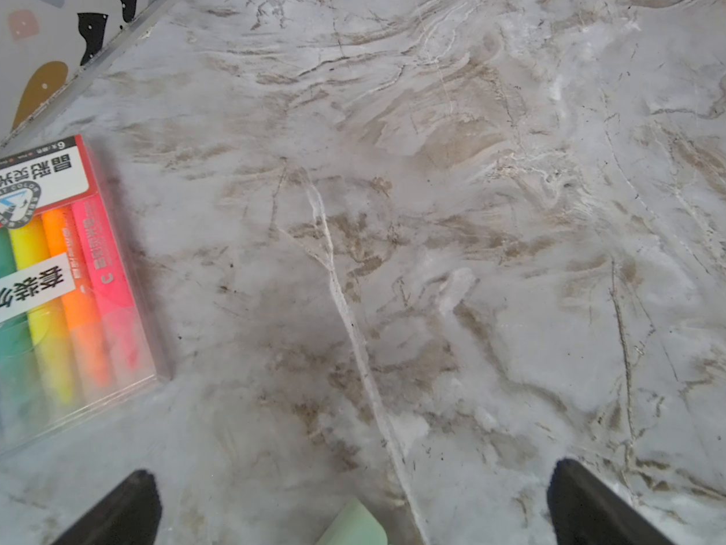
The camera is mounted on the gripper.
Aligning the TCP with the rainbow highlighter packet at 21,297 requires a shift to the left.
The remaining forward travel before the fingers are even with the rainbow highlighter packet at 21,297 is 9 centimetres.
